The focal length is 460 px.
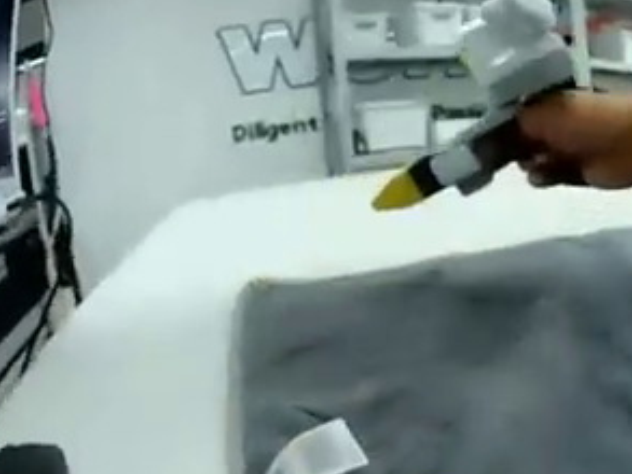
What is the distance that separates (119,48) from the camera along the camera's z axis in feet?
8.430

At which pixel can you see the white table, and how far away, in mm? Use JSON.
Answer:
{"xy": [149, 401], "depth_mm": 252}

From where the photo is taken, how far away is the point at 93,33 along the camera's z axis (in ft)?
8.254

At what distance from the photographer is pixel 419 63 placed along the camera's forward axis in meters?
2.819

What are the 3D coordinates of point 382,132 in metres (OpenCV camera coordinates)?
(0.364, -0.597, 2.531)

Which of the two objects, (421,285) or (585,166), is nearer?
(585,166)

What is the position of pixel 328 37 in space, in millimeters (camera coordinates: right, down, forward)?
(40, -1239, 2652)

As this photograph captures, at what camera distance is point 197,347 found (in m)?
0.319

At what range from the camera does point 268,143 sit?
9.260 feet

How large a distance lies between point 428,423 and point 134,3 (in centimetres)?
308.2

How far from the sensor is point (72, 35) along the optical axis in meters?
2.492

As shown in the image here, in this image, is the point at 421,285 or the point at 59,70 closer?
the point at 421,285

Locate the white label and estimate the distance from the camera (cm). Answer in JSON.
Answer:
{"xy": [300, 470], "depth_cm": 15.9}

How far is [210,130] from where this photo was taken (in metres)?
2.761

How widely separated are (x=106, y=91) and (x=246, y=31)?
957 millimetres

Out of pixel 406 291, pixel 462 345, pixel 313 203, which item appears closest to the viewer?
pixel 462 345

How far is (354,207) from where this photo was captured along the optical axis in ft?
2.477

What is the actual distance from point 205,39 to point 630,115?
2809 mm

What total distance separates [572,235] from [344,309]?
291mm
